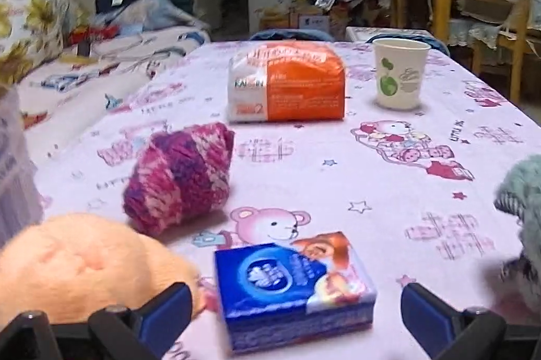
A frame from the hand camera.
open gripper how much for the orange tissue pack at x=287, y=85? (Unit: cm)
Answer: Roughly 11.0 centimetres
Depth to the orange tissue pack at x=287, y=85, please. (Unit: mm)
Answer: Roughly 352 millimetres
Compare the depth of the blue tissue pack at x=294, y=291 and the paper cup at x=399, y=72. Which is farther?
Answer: The paper cup
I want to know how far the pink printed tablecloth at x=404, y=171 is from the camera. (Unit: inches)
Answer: Roughly 11.4 inches
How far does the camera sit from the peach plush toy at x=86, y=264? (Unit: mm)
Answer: Roughly 122 millimetres
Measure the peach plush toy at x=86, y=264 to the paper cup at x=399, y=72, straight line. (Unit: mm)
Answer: Roughly 352 millimetres
